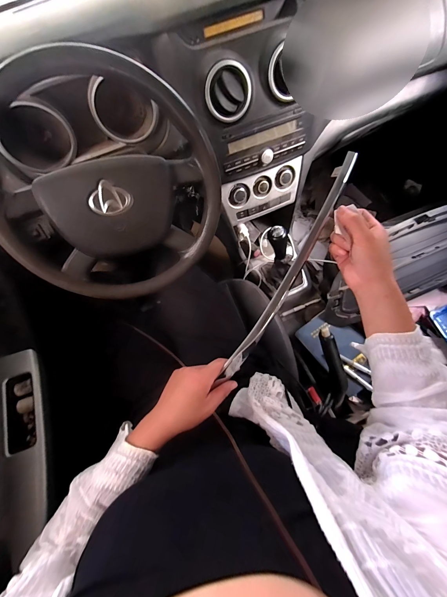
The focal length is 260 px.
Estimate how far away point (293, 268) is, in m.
0.389
